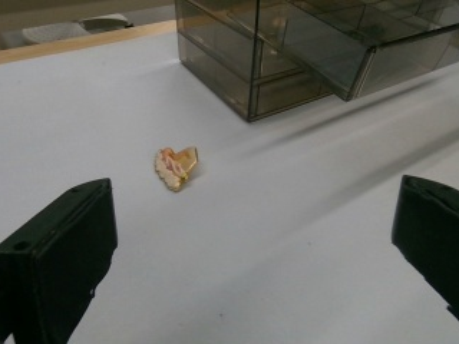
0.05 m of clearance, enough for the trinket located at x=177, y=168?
yes
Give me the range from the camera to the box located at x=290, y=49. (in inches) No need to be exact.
8 in
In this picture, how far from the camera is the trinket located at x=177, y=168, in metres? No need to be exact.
0.21 m
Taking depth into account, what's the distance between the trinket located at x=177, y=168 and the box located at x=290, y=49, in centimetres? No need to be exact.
11 cm
